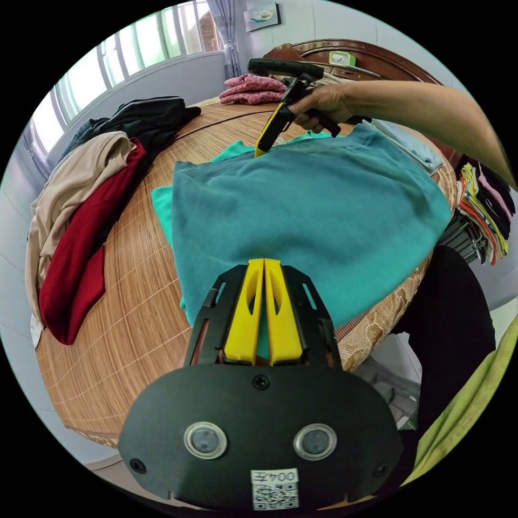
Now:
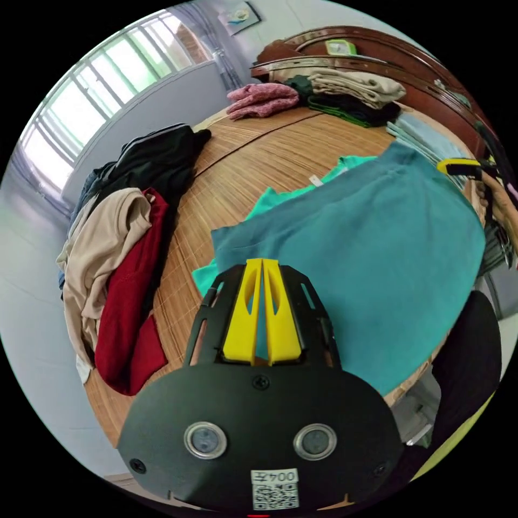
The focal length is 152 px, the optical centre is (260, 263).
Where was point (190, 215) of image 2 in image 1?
[164, 164]
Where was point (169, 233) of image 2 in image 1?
[140, 177]
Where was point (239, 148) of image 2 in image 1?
[222, 121]
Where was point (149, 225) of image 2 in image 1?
[124, 164]
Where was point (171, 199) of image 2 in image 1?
[150, 153]
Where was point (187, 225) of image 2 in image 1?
[158, 172]
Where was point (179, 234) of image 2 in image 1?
[149, 178]
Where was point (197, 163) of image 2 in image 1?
[181, 130]
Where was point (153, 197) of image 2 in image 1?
[135, 146]
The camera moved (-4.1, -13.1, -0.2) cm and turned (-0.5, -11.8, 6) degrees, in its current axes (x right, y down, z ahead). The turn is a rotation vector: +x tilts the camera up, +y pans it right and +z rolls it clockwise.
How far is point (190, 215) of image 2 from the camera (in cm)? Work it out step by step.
In image 1: (164, 164)
Lens distortion: too large to triangulate
Estimated depth ≈ 39.1 cm
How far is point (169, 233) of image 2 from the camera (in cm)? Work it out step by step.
In image 1: (140, 177)
Lens distortion: too large to triangulate
Estimated depth ≈ 38.1 cm
